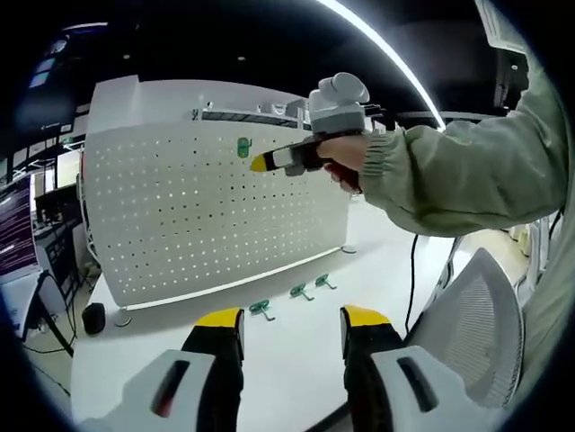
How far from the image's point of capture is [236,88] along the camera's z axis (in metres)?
2.459

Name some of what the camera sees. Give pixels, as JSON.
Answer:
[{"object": "grey mesh chair", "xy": [476, 315]}]

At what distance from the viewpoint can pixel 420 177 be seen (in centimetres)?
13.2

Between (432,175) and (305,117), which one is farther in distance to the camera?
(305,117)

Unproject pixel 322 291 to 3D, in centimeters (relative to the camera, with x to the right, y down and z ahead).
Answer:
(7.2, 16.2, 40.9)

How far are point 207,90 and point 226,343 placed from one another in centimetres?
317.9

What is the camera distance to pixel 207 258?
37.3 cm

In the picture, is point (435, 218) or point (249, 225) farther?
point (249, 225)

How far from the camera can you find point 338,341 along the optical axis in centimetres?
26.3

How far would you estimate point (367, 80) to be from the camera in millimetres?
2634

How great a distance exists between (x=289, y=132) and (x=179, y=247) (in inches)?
14.05

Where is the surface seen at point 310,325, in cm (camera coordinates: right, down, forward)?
(3.6, 19.0, 30.5)

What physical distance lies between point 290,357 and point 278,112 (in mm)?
2943

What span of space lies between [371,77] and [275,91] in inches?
70.92

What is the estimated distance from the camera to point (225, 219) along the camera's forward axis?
38.2 cm

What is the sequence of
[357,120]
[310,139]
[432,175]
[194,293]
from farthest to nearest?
[194,293]
[310,139]
[357,120]
[432,175]

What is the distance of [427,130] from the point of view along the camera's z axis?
12.5 centimetres

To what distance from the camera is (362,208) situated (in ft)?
4.307
